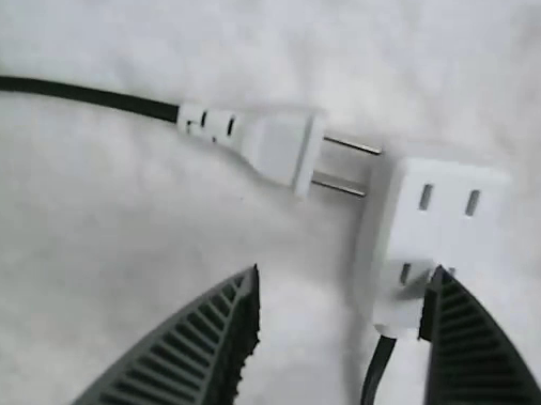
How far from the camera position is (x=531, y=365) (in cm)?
15.7

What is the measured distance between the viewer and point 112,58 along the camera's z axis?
13.0 cm

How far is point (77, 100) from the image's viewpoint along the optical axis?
5.16 inches

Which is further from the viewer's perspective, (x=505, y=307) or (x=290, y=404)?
(x=290, y=404)

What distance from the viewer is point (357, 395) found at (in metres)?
0.167

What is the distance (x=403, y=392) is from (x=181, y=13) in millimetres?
138

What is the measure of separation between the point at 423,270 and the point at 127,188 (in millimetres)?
87

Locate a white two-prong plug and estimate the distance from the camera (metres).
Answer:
[272, 141], 0.125 metres

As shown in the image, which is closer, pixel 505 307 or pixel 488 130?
pixel 488 130

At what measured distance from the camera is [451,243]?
0.404 feet

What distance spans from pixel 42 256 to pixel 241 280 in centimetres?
7.3

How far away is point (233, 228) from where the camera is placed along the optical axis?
0.480ft

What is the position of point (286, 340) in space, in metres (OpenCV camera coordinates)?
(0.005, 0.046, 0.160)

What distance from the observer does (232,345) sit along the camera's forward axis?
0.335 feet

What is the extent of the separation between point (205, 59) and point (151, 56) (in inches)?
0.57

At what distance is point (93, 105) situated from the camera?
0.444 feet

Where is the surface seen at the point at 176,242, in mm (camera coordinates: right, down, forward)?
(-29, 12, 150)

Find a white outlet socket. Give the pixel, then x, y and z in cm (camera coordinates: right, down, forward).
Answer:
(432, 205), at (4.0, 0.1, 11.7)
